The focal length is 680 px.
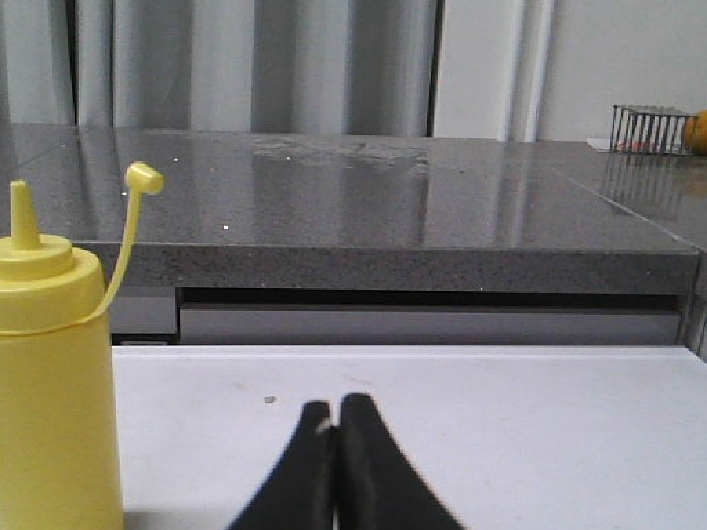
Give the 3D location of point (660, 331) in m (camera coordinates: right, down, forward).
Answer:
(0.281, 0.061, 0.635)

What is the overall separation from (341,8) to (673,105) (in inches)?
23.37

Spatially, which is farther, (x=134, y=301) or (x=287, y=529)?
(x=134, y=301)

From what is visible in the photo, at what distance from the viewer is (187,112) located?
1.16 metres

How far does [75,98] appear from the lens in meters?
1.11

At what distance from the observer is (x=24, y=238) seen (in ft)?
0.97

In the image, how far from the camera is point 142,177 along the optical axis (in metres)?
0.25

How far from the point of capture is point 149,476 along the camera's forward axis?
42.6 centimetres

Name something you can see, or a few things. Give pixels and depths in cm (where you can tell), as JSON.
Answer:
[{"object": "bottle", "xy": [39, 431], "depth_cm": 29.9}, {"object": "small wire basket", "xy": [652, 126]}]

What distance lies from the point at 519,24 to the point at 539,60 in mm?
67

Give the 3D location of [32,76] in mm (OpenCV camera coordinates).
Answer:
(-510, -299, 1075)

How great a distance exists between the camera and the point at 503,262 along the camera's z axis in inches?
23.21

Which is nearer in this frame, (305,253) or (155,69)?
(305,253)

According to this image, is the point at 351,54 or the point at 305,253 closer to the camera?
the point at 305,253

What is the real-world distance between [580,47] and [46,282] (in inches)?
41.83

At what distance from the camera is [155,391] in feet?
1.71

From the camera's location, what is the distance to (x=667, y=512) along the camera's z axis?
0.42 metres

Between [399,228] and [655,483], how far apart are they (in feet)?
0.97
